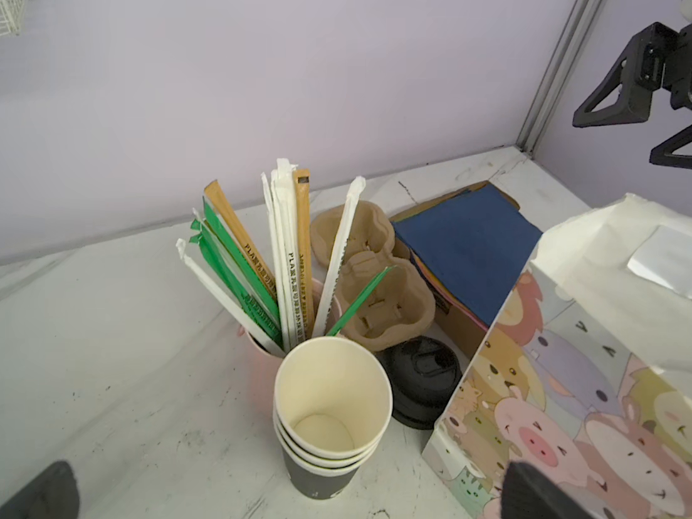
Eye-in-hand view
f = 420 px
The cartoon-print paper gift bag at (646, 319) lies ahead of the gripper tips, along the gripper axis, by 19.2 cm.
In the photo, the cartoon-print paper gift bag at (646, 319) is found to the right of the gripper.
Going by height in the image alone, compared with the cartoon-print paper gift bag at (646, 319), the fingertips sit lower.
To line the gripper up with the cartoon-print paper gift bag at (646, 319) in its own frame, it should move 25.8 cm right and 9.7 cm down.
